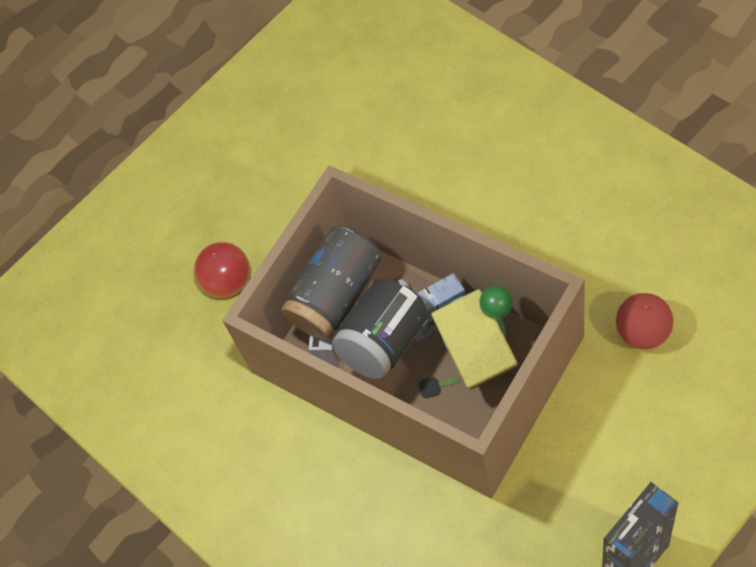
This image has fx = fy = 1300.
Tell me the distance between the key seen at (434, 386) and the spot at pixel (241, 337).
=> Straight line: 27cm.
How far from the camera would you say the ball seen at (495, 302) is?
=> Depth: 164cm.
What's the straight distance from the ball seen at (495, 302) over to the box seen at (641, 531)?
=> About 35cm apart.
From where the camera is, is the key seen at (434, 386) the more distant one compared to the box seen at (641, 531)? (Y/N)
=> Y
Who is nearer to the camera, the spot at pixel (289, 542) or the spot at pixel (80, 232)?
=> The spot at pixel (289, 542) is closest.
